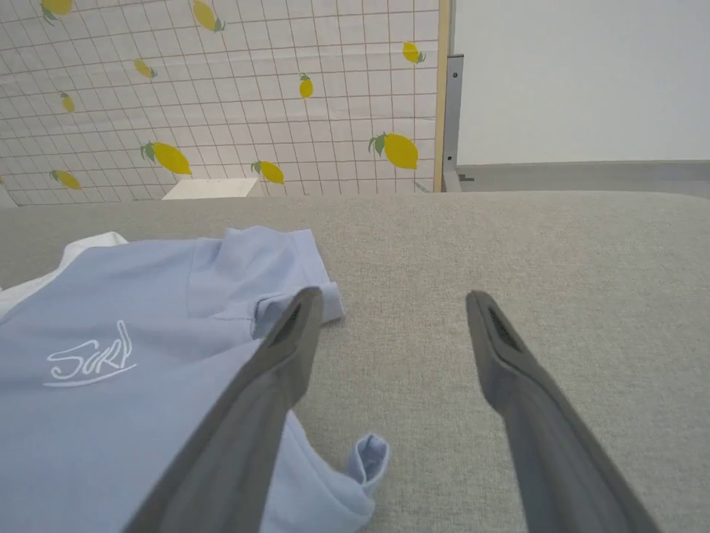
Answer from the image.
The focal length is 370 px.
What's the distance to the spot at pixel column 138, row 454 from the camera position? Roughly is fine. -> 18 cm
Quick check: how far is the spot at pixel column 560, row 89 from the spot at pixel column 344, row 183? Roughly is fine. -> 61 cm
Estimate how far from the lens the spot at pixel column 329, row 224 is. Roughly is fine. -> 37 cm
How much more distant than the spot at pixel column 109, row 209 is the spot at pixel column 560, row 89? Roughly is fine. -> 45 cm
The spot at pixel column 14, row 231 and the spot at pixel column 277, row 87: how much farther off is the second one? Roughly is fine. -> 38 cm
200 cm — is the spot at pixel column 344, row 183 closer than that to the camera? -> Yes
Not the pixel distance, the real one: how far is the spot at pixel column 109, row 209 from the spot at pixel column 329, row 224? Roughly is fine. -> 28 cm
